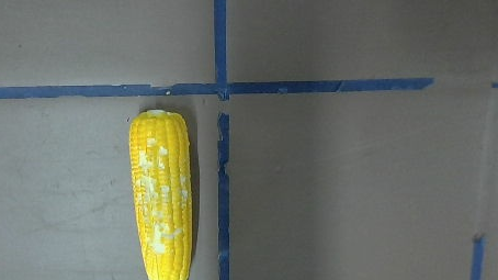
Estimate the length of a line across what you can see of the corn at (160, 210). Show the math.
True span ≈ 4.7 cm
Edges: (135, 212), (190, 208)
Span in pixels = √((190 − 135)² + (212 − 208)²) = 55 px
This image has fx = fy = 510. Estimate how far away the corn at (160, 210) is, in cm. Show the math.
Distance from the camera = focal length × true span ÷ span in pixels = 510 × 4.7 ÷ 55 = 43.6 cm
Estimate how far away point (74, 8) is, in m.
0.420
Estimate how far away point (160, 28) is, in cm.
42.4
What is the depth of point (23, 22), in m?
0.422
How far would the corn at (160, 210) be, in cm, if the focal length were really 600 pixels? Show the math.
Distance from the camera = focal length × true span ÷ span in pixels = 600 × 4.7 ÷ 55 = 51.3 cm
